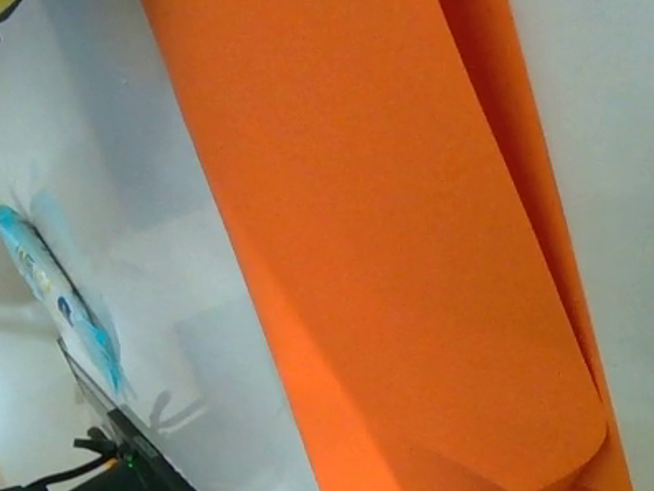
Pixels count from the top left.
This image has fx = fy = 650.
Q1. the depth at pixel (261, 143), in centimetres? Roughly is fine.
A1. 13 centimetres.

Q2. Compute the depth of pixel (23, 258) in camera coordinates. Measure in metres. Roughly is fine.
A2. 0.47 metres.

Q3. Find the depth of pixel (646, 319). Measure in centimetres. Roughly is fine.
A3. 7 centimetres.

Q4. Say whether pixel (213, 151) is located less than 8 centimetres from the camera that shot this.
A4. Nope.

